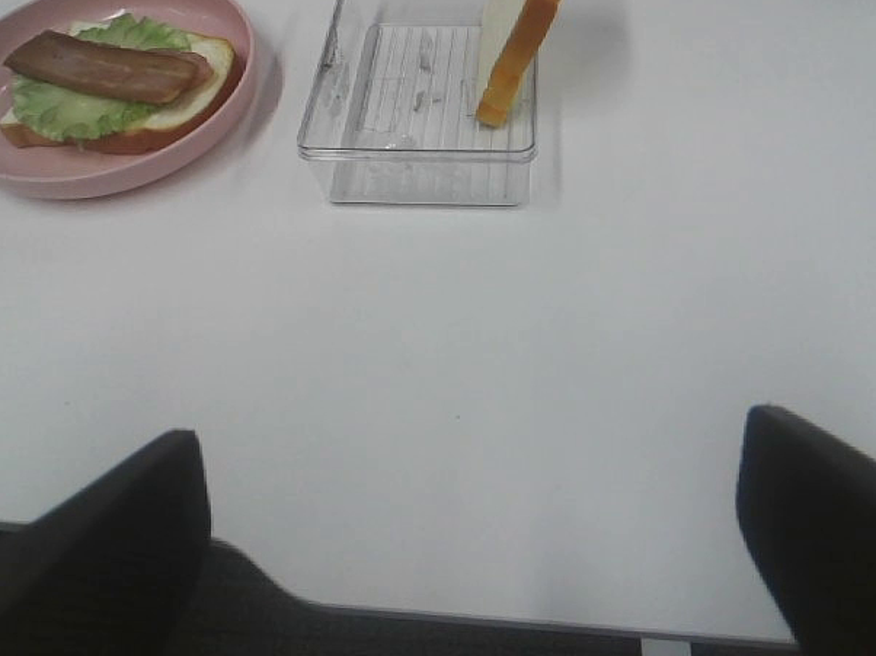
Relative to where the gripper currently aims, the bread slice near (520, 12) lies 3.9 cm to the right and 6.7 cm up.
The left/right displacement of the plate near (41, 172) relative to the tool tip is 24.9 cm to the left.
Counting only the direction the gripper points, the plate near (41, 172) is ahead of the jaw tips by 34.8 cm.
